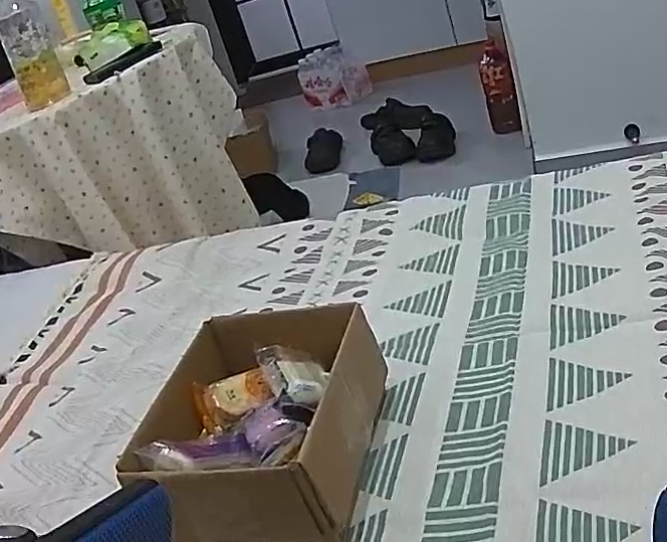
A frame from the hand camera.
Depth ordering question: the spot at pixel (205, 56) in front of the snacks at (259, 422) relative to the camera? nope
Next, the distance between the spot at pixel (287, 177) and the spot at pixel (35, 127). In millimetres, please. A rough figure will do. approx. 1349 mm
